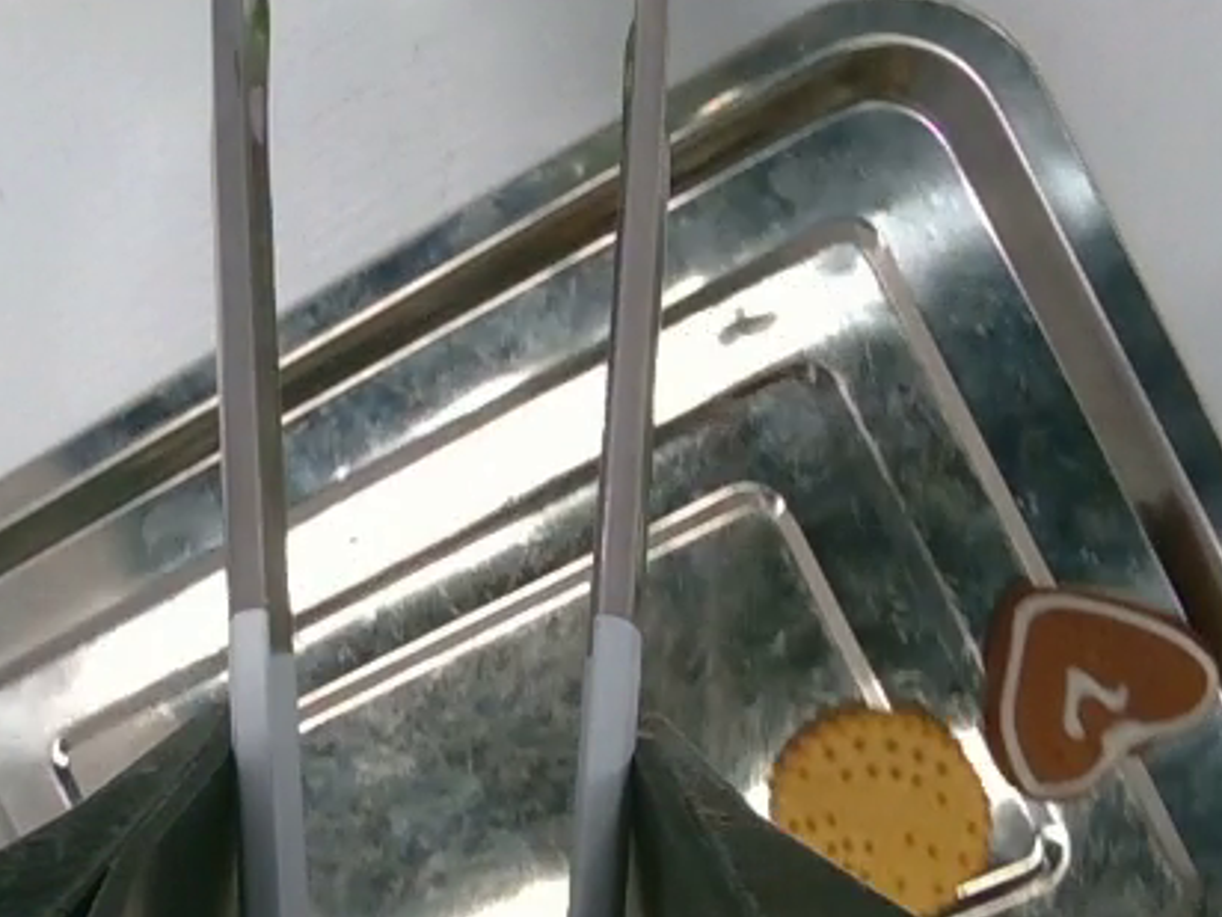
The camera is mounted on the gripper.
Prompt: To push the round orange biscuit closer to the brown heart cookie, which way in the camera image should the gripper shove it, right or left?
Response: Right

Prompt: If the round orange biscuit is tapped gently on its left side as the camera sees it, so it shifts a bit, are the brown heart cookie and the round orange biscuit closer together or further apart afterwards?
Response: Closer together

